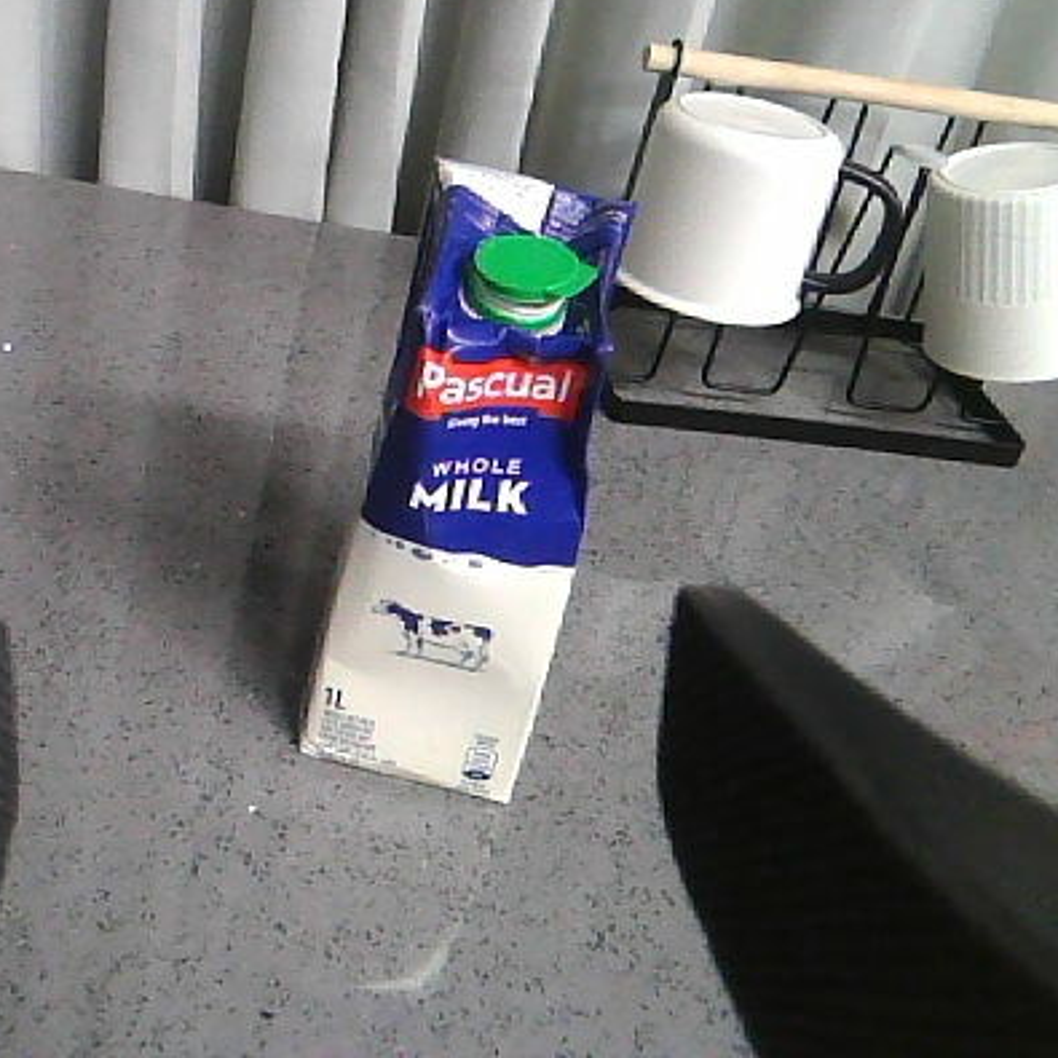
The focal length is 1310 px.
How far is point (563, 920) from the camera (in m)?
0.42
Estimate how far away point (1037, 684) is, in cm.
55.8
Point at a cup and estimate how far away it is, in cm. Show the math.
Location: (740, 175)
Endpoints: (636, 185), (893, 249)
Span in the image = sqrt((893 - 636)**2 + (249 - 185)**2) = 265 px
Actual span ~ 13.0 cm
Distance from the camera = focal length * actual span / span in the image = 1310 * 13.0 / 265 = 64.3 cm
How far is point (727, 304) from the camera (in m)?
0.62
